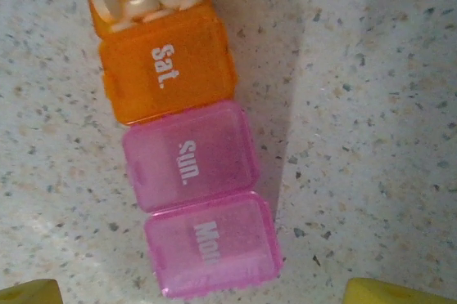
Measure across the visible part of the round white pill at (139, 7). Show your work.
Actual size ≈ 1.1 cm
Endpoints: (124, 12), (158, 2)
Apparent size = √((158 − 124)² + (12 − 2)²) = 35 px
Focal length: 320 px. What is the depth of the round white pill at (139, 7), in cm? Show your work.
Distance from the camera = focal length × actual size / apparent size = 320 × 1.1 / 35 = 10.1 cm
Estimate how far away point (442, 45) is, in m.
0.108
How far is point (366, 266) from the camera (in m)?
0.114
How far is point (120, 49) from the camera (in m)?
0.100
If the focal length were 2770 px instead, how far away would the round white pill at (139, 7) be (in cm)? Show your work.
Distance from the camera = focal length × actual size / apparent size = 2770 × 1.1 / 35 = 87.1 cm
